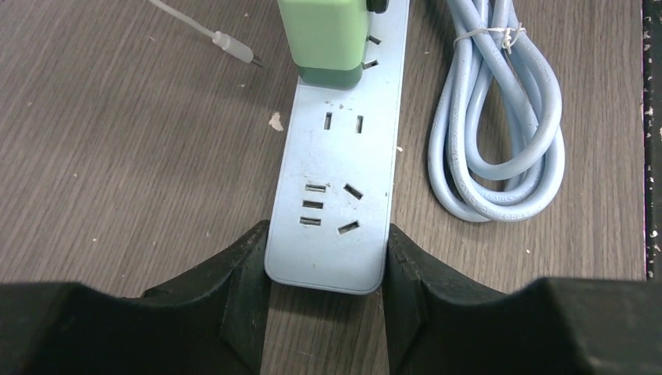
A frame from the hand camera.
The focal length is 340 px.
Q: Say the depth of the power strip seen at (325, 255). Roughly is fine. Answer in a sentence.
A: Looking through the camera, the power strip is about 12cm away.
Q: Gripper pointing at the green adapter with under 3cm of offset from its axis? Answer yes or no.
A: no
